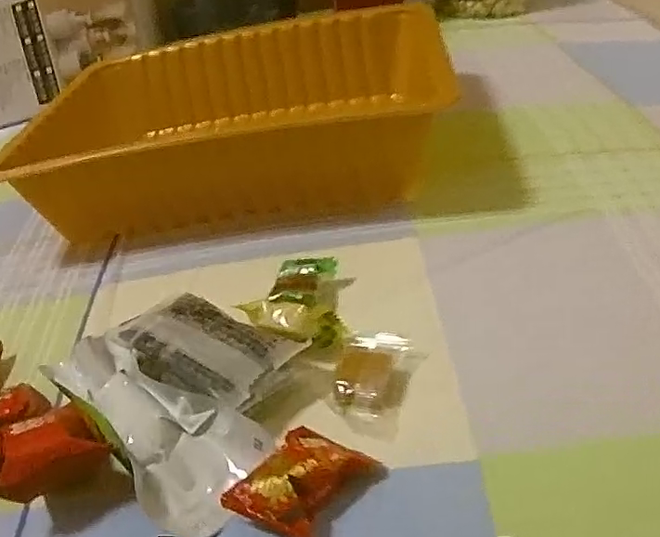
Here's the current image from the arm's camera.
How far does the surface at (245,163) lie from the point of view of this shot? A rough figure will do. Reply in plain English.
The camera is 36 cm from the surface at (245,163).
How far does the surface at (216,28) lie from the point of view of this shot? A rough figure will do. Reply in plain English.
The camera is 64 cm from the surface at (216,28).
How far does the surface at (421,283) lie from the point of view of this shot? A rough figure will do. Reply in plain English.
The camera is 32 cm from the surface at (421,283).
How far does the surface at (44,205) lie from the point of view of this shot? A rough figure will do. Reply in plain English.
The camera is 38 cm from the surface at (44,205).
